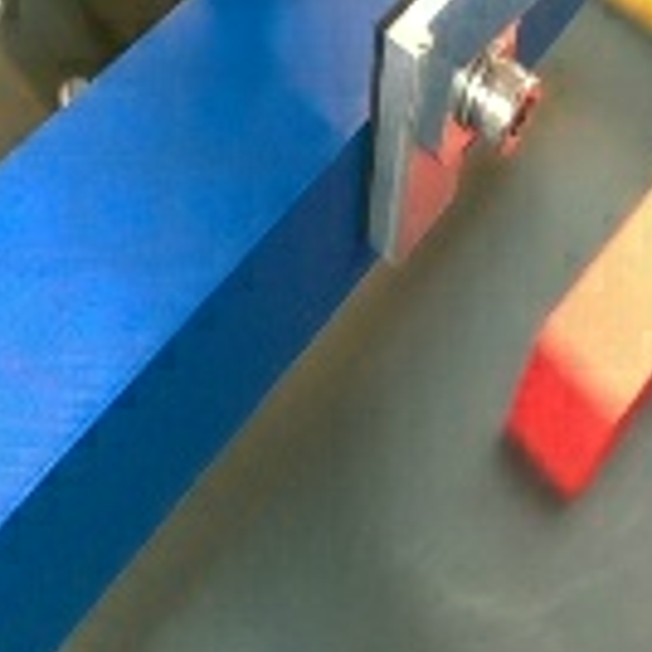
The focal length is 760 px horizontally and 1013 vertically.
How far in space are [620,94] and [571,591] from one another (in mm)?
118

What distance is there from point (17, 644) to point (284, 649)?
7.1 centimetres

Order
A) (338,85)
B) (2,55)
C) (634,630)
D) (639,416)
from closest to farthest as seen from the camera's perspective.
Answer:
(338,85)
(634,630)
(639,416)
(2,55)

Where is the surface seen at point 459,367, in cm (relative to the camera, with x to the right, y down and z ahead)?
(3.3, 0.7, 18.9)

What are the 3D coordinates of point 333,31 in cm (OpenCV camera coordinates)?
(0.1, -3.7, 12.5)

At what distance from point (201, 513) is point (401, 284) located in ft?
0.222

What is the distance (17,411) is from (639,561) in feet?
0.447

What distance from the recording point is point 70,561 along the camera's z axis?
3.98 inches

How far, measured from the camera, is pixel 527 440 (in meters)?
0.179

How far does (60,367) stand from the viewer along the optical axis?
0.309ft

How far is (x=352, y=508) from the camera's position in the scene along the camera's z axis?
0.566ft

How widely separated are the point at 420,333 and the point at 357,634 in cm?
5.9

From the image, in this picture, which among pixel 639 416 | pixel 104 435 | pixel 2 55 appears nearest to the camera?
pixel 104 435

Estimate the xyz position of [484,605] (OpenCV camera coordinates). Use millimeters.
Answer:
(33, 45, 165)

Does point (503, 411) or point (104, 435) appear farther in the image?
point (503, 411)

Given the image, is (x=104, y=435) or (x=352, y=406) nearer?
(x=104, y=435)

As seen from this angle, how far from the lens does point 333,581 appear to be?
0.543 ft

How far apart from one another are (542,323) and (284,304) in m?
0.097

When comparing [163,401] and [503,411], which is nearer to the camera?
[163,401]

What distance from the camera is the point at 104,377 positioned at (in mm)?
94

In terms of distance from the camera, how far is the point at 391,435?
18.0cm

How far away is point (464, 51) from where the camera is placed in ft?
0.351

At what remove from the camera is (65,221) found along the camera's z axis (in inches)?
4.12
